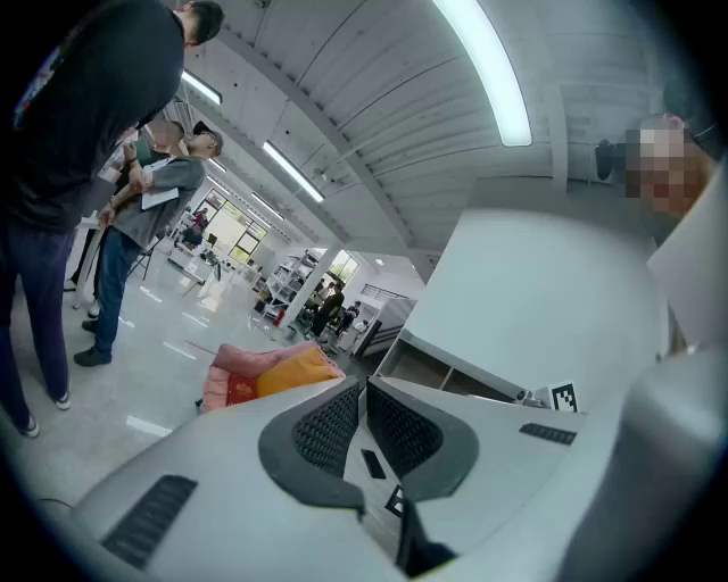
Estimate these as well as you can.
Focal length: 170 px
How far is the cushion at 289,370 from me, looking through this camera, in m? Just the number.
0.985

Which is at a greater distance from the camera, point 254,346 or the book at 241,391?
point 254,346

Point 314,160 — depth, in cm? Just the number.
223.6

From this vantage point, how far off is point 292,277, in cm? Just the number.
451.1

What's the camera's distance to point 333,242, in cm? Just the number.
456.7

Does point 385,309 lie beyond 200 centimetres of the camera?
Yes

